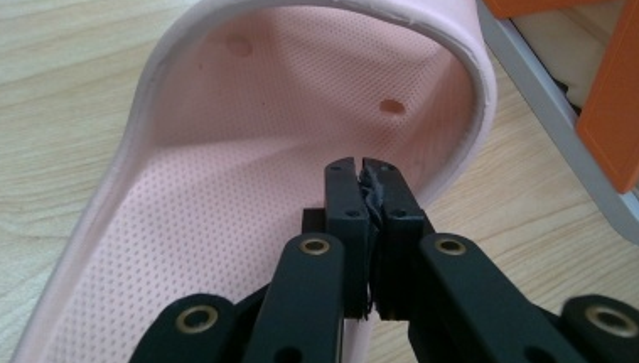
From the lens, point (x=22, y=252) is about 11.5 centimetres away.
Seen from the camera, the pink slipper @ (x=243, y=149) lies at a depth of 13.7 centimetres.
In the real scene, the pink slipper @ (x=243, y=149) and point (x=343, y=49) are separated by 6.0 centimetres, point to point.
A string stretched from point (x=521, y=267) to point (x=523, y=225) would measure 2.0 centimetres.
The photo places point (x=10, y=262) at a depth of 11.3 centimetres.
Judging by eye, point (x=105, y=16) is 15.4 centimetres from the camera.
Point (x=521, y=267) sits 15.6 centimetres from the camera.
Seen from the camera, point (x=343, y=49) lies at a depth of 15.3 centimetres.
